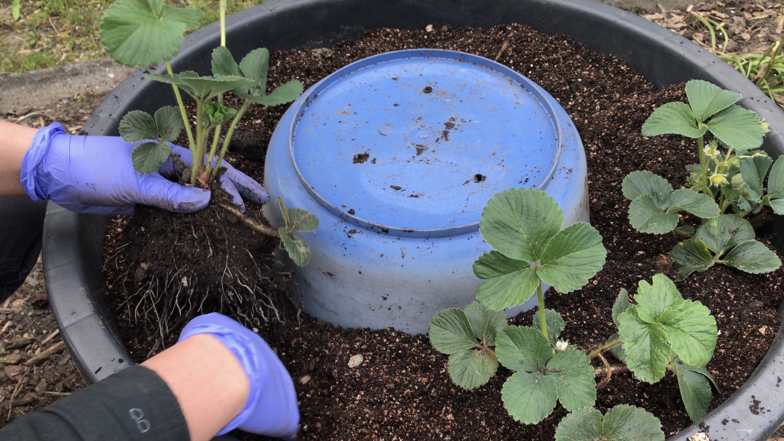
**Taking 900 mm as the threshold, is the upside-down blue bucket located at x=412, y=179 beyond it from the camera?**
no

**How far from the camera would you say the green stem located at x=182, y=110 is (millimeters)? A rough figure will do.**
628 mm

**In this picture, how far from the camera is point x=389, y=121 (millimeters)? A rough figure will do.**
733 mm

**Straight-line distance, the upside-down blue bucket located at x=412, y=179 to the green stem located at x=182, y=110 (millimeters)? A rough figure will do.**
205 mm

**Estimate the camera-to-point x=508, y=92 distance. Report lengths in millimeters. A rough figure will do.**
757 mm

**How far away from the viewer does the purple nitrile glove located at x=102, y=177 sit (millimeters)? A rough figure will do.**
681 mm

